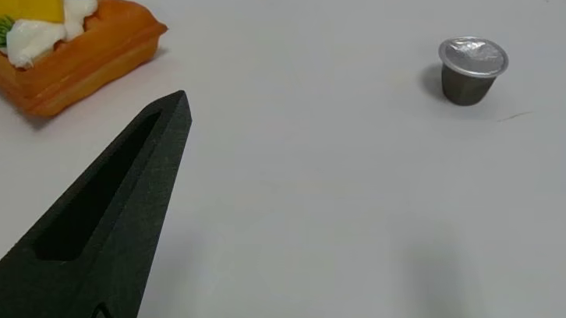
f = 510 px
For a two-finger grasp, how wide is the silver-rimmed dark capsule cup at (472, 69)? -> It's about 3.5 cm across.
